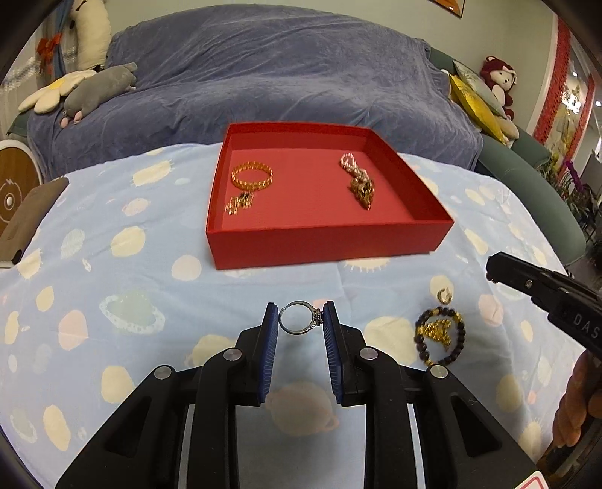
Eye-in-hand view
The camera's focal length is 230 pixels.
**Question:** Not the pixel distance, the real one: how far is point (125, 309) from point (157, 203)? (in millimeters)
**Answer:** Around 144 mm

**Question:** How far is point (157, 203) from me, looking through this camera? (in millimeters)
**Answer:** Around 245 mm

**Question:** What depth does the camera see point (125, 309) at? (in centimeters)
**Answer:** Around 15.7 cm

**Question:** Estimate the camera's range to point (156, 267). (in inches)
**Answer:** Around 7.5 in

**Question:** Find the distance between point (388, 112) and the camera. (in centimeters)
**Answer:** Around 75.1 cm

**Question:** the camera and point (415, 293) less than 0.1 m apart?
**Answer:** No

